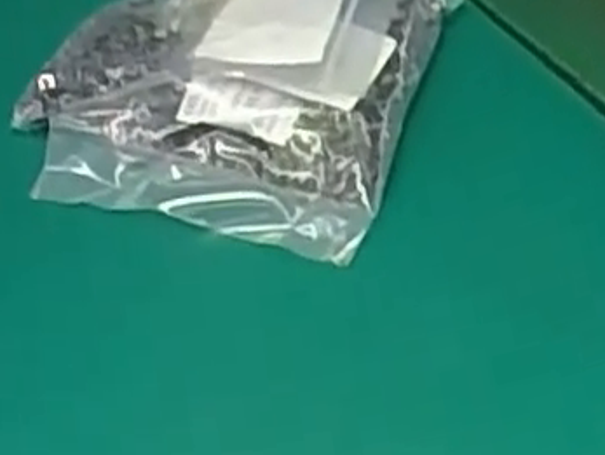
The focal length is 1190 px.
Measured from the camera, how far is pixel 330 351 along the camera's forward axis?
0.46m

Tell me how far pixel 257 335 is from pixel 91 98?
0.368 feet

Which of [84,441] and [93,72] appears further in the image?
[84,441]

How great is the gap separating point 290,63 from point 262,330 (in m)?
0.10

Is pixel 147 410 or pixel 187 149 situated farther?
pixel 147 410

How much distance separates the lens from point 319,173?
1.439 feet

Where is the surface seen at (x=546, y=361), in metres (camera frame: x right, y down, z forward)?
(0.093, 0.051, 0.457)

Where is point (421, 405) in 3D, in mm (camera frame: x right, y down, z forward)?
(47, 70, 469)

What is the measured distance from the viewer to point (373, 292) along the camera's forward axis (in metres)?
0.43

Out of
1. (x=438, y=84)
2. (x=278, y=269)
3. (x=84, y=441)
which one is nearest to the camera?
(x=278, y=269)

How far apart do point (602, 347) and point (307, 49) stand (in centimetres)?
15.7

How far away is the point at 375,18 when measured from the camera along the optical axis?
0.48 metres

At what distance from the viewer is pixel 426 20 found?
505 millimetres

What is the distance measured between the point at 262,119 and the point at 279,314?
0.07 metres

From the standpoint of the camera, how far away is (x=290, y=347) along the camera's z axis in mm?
461

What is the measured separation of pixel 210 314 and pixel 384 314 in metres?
0.07

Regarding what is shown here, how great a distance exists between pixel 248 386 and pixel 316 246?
9.0cm

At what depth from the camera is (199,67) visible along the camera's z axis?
1.468 ft

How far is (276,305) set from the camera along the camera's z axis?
1.462ft

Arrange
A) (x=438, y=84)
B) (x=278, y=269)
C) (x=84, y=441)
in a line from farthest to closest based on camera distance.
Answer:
(x=84, y=441) > (x=438, y=84) > (x=278, y=269)

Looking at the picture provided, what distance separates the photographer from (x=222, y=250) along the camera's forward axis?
436mm

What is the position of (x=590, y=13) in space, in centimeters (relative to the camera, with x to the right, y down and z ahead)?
(13.5, -10.0, 56.7)

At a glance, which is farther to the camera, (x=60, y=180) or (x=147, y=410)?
(x=147, y=410)
